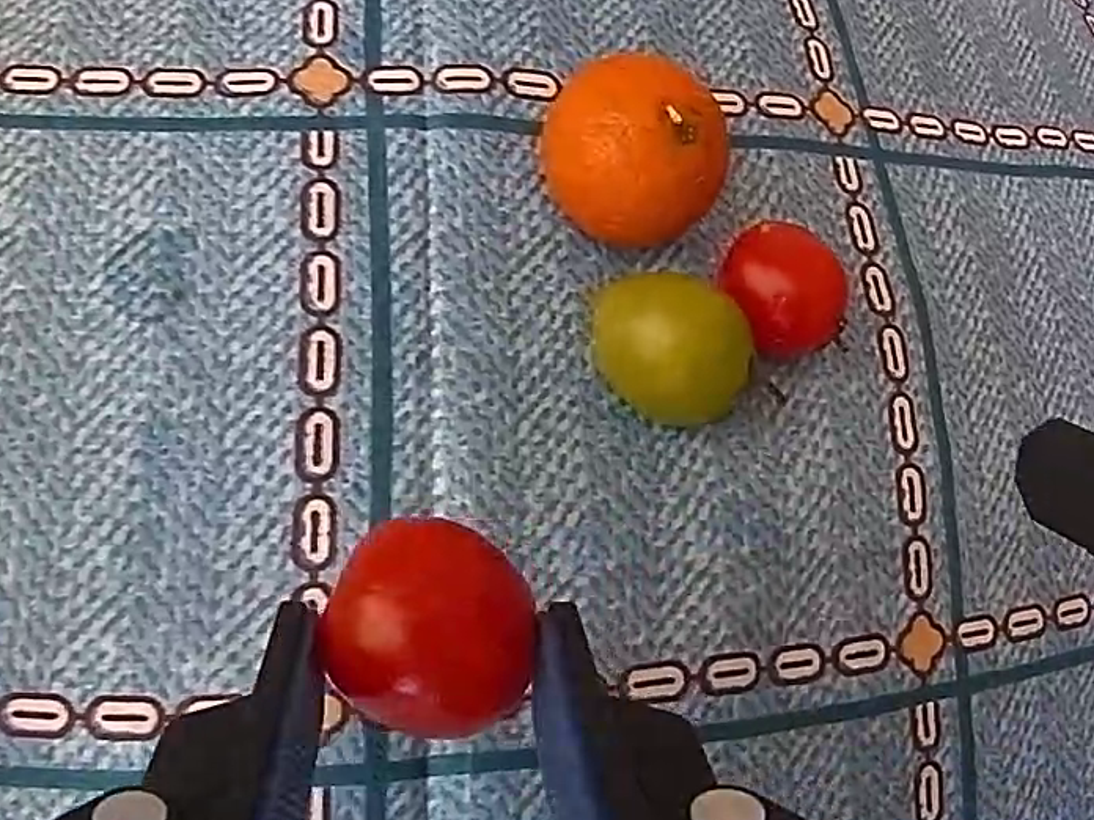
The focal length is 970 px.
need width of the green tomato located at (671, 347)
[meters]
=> 0.032 meters
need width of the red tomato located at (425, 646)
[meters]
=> 0.026 meters
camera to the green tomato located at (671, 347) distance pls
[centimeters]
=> 17.1 centimeters
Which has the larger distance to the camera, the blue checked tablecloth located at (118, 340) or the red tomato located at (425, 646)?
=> The blue checked tablecloth
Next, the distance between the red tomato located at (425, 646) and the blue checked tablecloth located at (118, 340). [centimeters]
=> 9.6 centimeters
